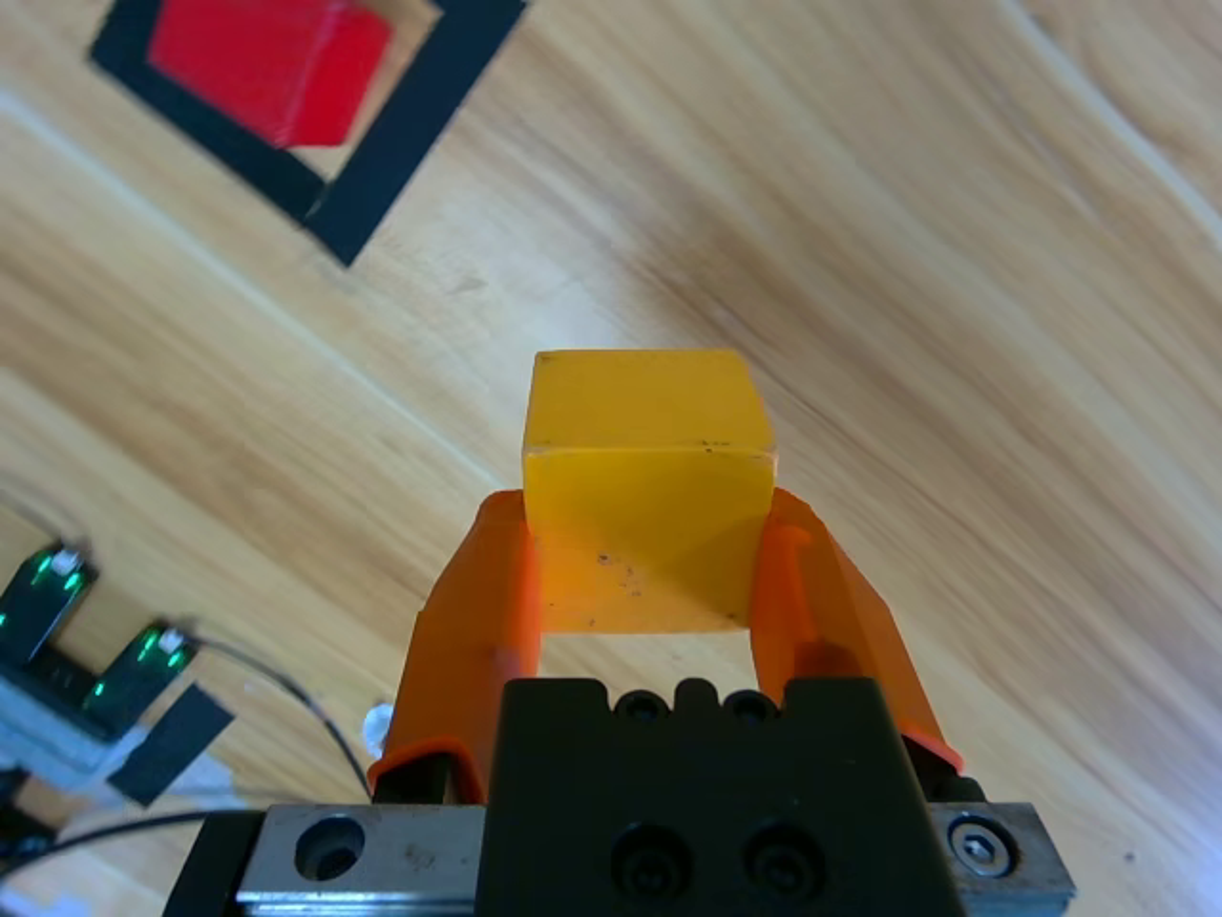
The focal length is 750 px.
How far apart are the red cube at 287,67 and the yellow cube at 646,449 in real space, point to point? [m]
0.154 m
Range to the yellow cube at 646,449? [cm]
12.0 cm
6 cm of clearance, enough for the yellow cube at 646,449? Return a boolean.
true
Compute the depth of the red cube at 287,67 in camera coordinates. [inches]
7.6 in
